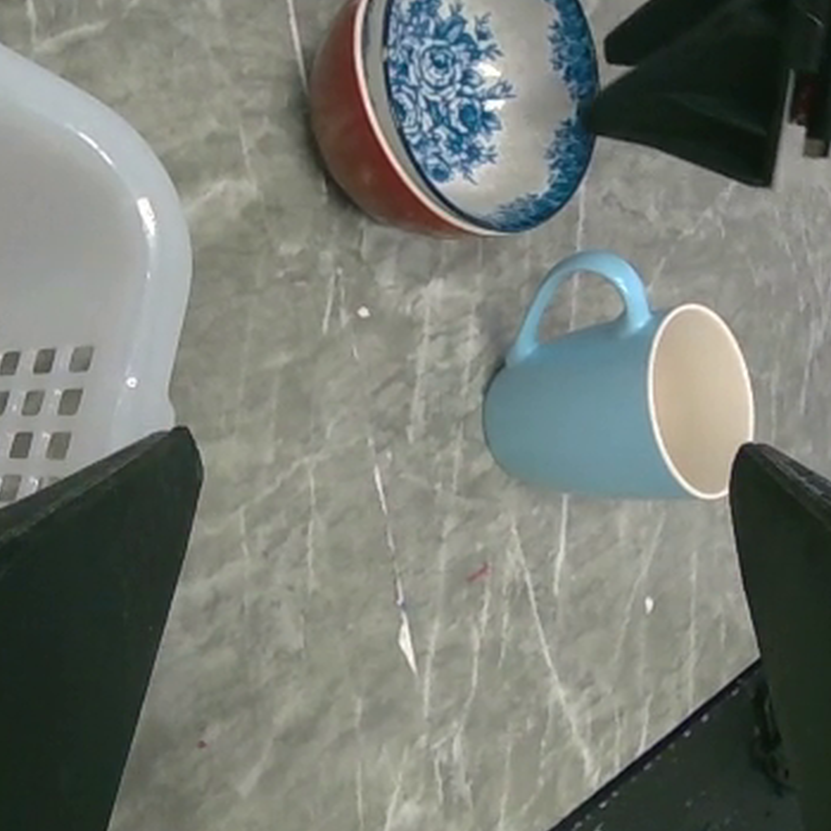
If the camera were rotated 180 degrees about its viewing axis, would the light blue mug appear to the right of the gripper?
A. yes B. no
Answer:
B
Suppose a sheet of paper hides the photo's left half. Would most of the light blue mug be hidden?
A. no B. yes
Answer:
A
